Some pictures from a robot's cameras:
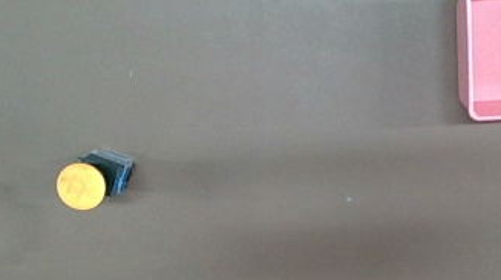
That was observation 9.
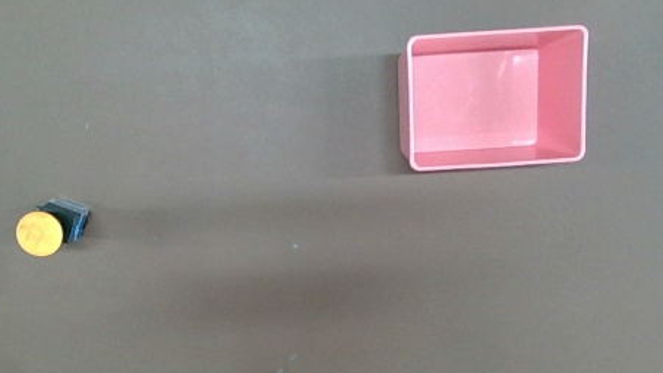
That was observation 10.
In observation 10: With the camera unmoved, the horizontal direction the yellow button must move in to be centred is right.
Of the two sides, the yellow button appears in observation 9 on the left.
